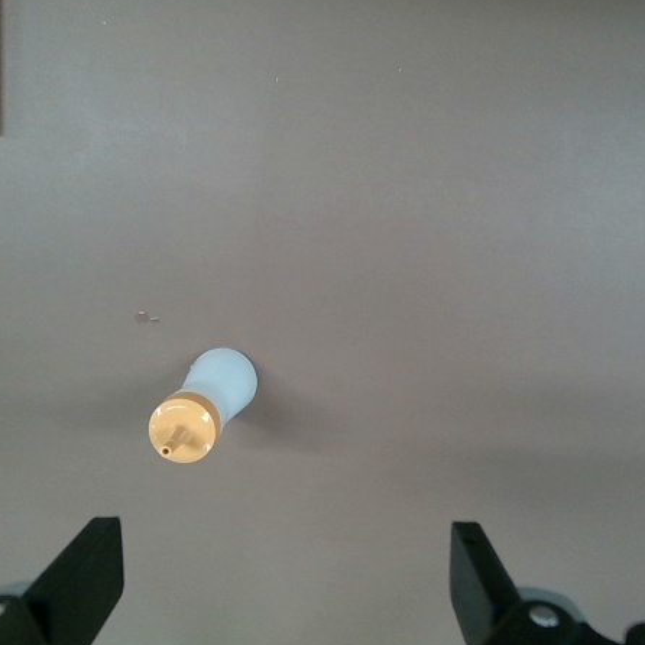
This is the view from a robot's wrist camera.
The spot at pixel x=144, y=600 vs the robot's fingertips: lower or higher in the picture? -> Lower
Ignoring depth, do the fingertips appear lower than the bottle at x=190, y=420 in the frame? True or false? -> True
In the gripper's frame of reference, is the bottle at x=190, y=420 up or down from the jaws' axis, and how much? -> Down by 42 mm
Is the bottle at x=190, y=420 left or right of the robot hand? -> left
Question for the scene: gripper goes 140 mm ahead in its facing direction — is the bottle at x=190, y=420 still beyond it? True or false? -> True
